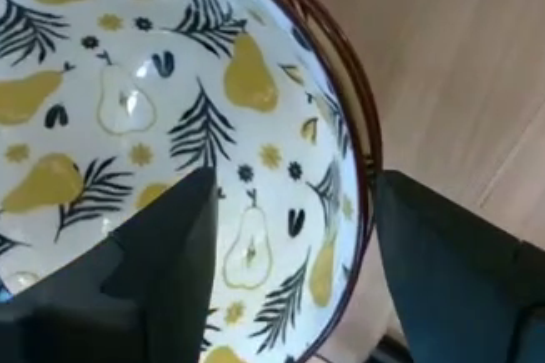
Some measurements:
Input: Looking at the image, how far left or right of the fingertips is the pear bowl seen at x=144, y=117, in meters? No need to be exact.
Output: 0.05 meters to the left.
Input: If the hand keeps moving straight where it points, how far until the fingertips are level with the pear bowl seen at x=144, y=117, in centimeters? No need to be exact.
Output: 6 centimeters.
